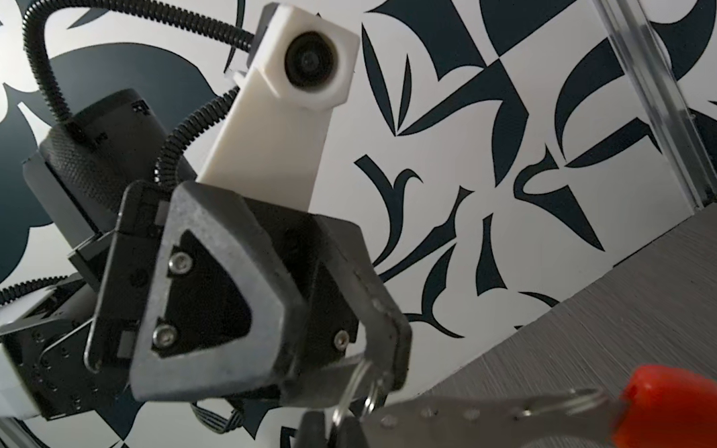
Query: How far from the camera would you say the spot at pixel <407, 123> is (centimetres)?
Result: Roughly 59.9 cm.
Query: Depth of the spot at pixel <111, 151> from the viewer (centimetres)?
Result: Roughly 21.3 cm.
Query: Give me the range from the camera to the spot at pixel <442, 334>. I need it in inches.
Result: Roughly 27.7 in.
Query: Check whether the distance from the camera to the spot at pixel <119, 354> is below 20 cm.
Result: Yes.
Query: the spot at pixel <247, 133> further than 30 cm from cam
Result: No.
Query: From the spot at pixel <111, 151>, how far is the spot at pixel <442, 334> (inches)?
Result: Roughly 22.8 in.
